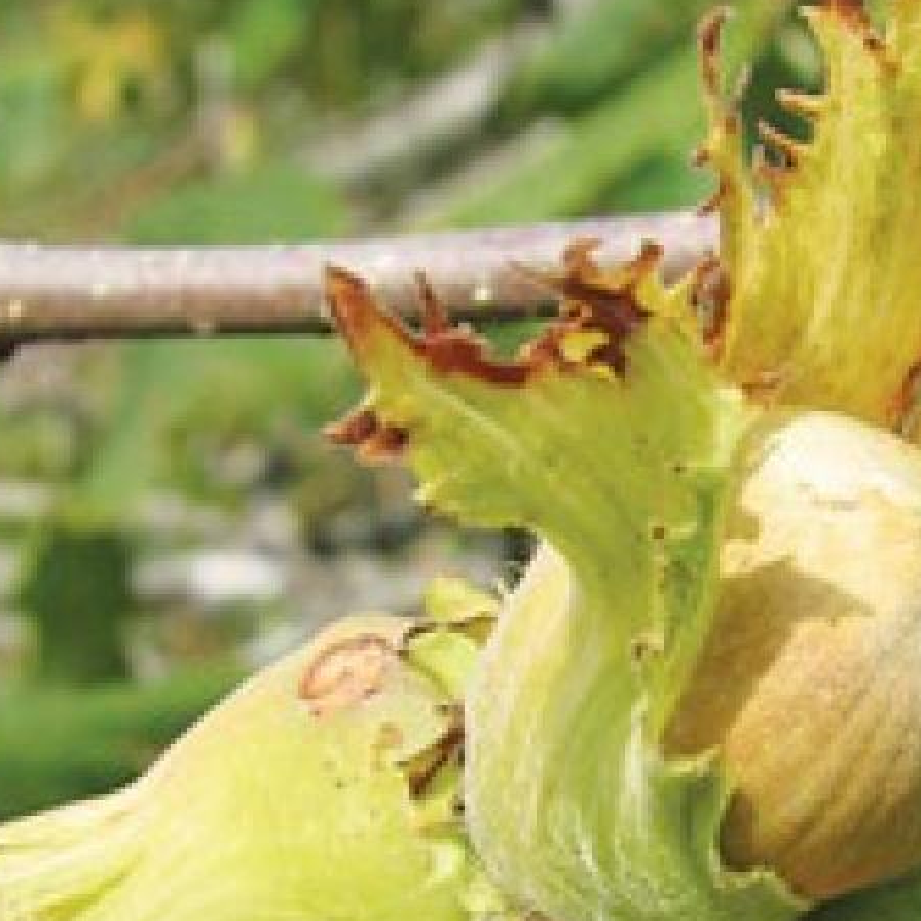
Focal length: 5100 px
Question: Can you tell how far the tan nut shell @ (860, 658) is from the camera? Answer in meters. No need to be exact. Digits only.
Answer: 0.20

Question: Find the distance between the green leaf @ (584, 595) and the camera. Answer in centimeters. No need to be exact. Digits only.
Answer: 20

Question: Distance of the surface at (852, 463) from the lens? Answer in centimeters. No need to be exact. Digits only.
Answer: 20

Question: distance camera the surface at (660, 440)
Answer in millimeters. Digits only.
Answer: 194

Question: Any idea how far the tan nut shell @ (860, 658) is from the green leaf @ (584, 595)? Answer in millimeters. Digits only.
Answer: 11

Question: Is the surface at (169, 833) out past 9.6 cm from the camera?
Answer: Yes

